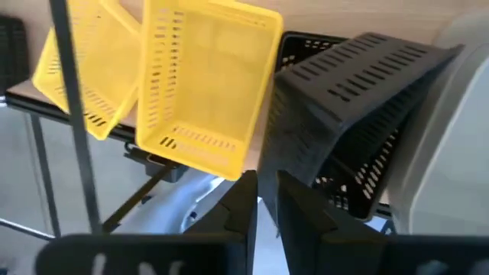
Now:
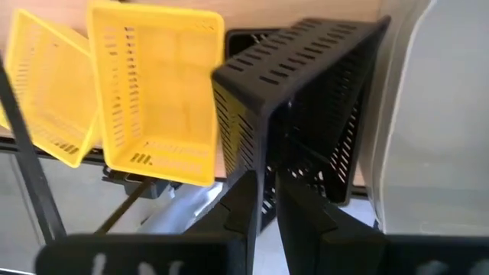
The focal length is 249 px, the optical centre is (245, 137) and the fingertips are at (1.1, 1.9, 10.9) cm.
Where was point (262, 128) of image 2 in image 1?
[330, 143]
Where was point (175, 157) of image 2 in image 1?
[204, 147]
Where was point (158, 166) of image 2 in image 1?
[186, 153]
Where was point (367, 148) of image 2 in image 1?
[401, 170]
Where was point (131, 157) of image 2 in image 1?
[161, 140]
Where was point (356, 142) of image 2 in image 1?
[391, 162]
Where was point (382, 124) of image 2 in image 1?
[423, 149]
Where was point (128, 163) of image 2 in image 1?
[157, 146]
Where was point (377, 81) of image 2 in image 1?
[427, 106]
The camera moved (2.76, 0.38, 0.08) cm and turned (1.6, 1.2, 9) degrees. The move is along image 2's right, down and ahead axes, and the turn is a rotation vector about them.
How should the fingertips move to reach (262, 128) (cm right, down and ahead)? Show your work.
Match in image 1: (330, 143)
Lens distortion: small
With the camera's turn undone = (330, 143) rotated by (-1.6, -1.2, -9) degrees = (325, 137)
Parallax in x = 325 − 262 = 63 px
Pixels from centre = 325 − 245 = 80 px
Depth = (focal length × move right − pixels from centre × move ahead) / parallax = (249 × 2.76 − 80 × 0.08) / 63 = (687.24 − 6.4) / 63 = 680.84 / 63 = 10.8 cm
Right of the camera = (x − centre x) × depth / focal length = (262 − 245) × 10.8 / 249 = 0.7 cm
Down from the camera = (y − centre y) × depth / focal length = (128 − 137) × 10.8 / 249 = -0.4 cm
Offset = (right, down, depth) − fingertips = (0.7, -0.4, 10.8) − (1.1, 1.9, 10.9) = (-0.4, -2.3, -0.1) cm
Between the fingers? no
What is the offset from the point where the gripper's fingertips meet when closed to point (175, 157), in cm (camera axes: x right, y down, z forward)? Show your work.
Match in image 1: (204, 147)
Lens distortion: small
With the camera's turn undone = (204, 147) rotated by (-1.6, -1.2, -9) degrees = (201, 161)
Parallax in x = 201 − 175 = 26 px
Pixels from centre = 201 − 245 = -44 px
Depth = (focal length × move right − pixels from centre × move ahead) / parallax = (249 × 2.76 − (-44) × 0.08) / 26 = (687.24 − (-3.52)) / 26 = 690.76 / 26 = 26.6 cm
Right of the camera = (x − centre x) × depth / focal length = (175 − 245) × 26.6 / 249 = -7.5 cm
Down from the camera = (y − centre y) × depth / focal length = (157 − 137) × 26.6 / 249 = 2.1 cm
Offset = (right, down, depth) − fingertips = (-7.5, 2.1, 26.6) − (1.1, 1.9, 10.9) = (-8.6, 0.2, 15.7) cm
Between the fingers? no
